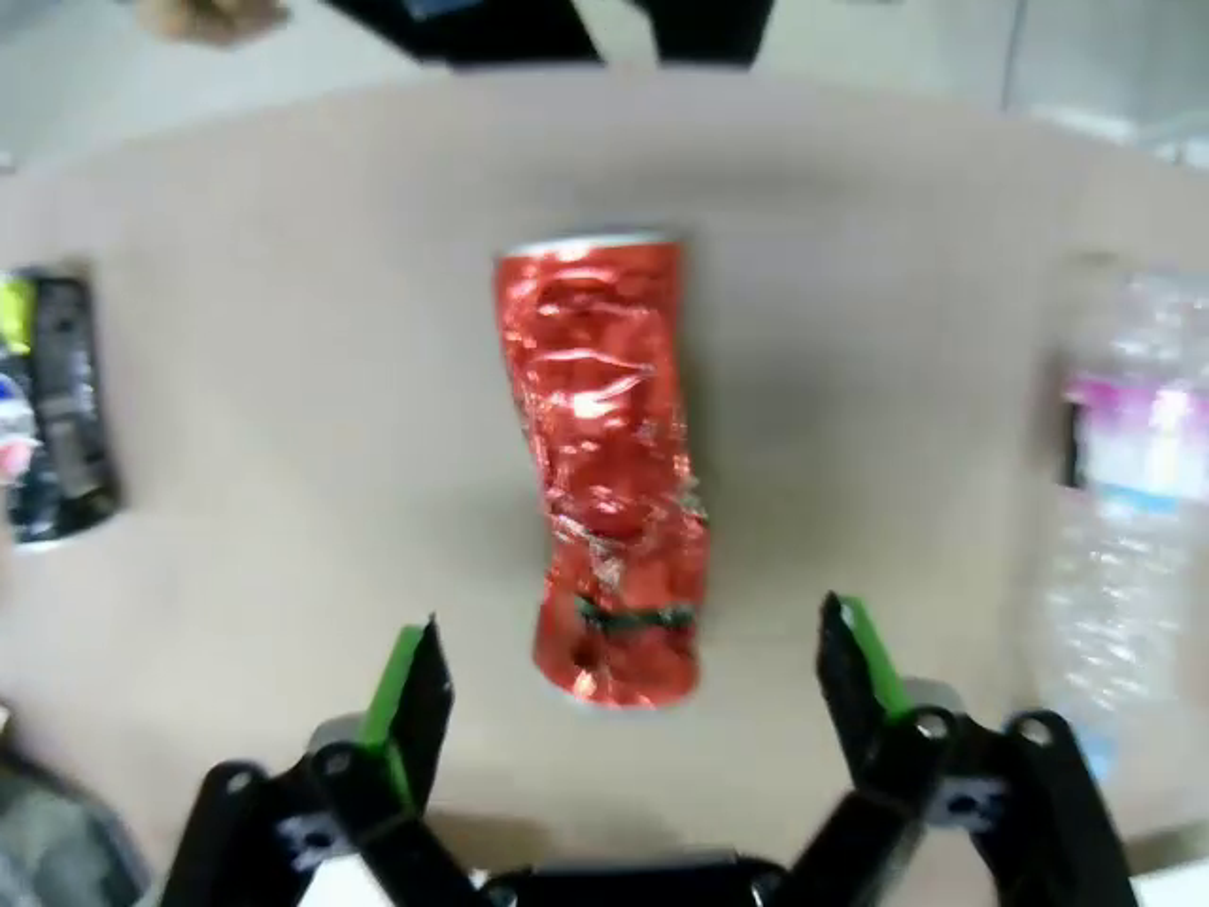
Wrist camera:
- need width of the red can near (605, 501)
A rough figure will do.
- About 4 centimetres
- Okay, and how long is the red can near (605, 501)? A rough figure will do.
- About 11 centimetres
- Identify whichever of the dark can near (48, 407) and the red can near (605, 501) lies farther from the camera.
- The dark can
